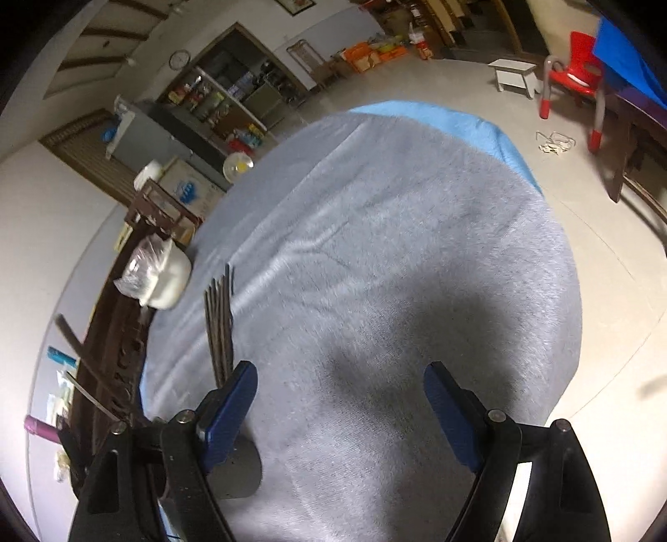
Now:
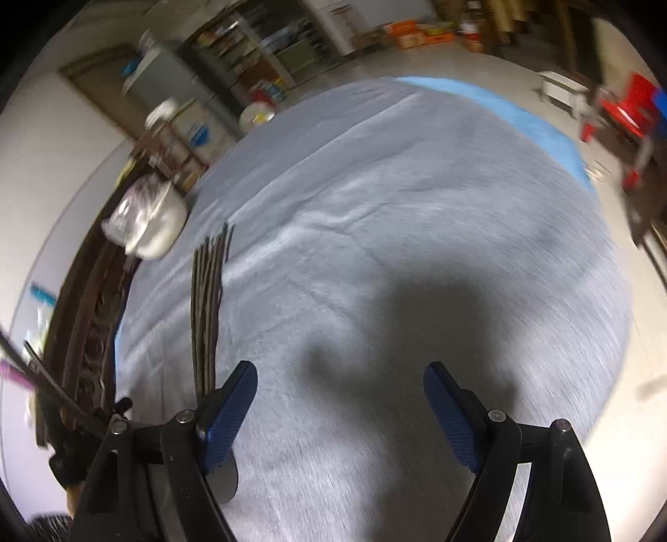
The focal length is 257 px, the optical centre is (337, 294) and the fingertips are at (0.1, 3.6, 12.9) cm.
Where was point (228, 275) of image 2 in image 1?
[236, 306]
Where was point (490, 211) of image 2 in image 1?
[426, 207]
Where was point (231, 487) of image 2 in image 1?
[256, 478]
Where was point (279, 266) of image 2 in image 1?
[274, 288]
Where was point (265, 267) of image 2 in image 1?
[264, 292]
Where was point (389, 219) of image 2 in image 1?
[351, 234]
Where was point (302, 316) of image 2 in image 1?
[296, 320]
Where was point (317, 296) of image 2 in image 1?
[306, 303]
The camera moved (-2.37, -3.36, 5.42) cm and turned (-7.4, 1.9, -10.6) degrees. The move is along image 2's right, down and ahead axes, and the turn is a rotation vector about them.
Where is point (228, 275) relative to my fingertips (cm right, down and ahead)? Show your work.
In image 1: (236, 306)
Lens distortion: small
With the camera's turn undone = (236, 306) rotated by (7.4, -1.9, 10.6) degrees = (228, 253)
Shift in y = 253 − 275 = -22 px
Pixels from centre = 253 − 294 = -41 px
Depth = (focal length × move down − pixels from centre × move ahead) ÷ shift = (257 × (-3.36) − (-41) × 5.42) ÷ (-22) = (-863.52 − (-222.22)) ÷ (-22) = -641.3 ÷ (-22) = 29.1 cm
Right of the camera ≈ -13.3 cm
Down from the camera ≈ -2.2 cm
Offset = (right, down, depth) − fingertips = (-13.3, -2.2, 29.1) − (0.1, 3.6, 12.9) = (-13.4, -5.8, 16.2) cm
If I closed now, would that point be between the fingertips? no
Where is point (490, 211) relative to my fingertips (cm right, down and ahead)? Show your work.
In image 1: (426, 207)
Lens distortion: too large to triangulate
Depth ≈ 16.8 cm
Right of the camera ≈ 11.9 cm
Down from the camera ≈ -6.5 cm
Offset = (right, down, depth) − fingertips = (11.9, -6.5, 16.8) − (0.1, 3.6, 12.9) = (11.8, -10.1, 3.9) cm
If I closed now, would that point be between the fingertips? no
